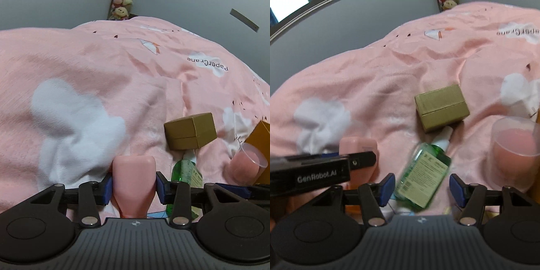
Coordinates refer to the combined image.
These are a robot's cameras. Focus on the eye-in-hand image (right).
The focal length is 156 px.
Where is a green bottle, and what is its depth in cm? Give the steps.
Pixel: (423, 176)
Opposite edges: (414, 156), (445, 175)
Size in pixels = √((445 - 414)² + (175 - 156)²) = 36 px
Real size ≈ 4.5 cm
Distance from the camera = focal length · real size / size in pixels = 156 · 4.5 / 36 = 19.5 cm
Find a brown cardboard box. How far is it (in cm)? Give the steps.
Pixel: (442, 108)
Opposite edges: (418, 115), (464, 98)
Size in pixels = √((464 - 418)² + (115 - 98)²) = 49 px
Real size ≈ 6.1 cm
Distance from the camera = focal length · real size / size in pixels = 156 · 6.1 / 49 = 19.4 cm
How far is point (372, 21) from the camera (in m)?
1.03
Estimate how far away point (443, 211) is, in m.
0.16
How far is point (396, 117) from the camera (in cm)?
22.3
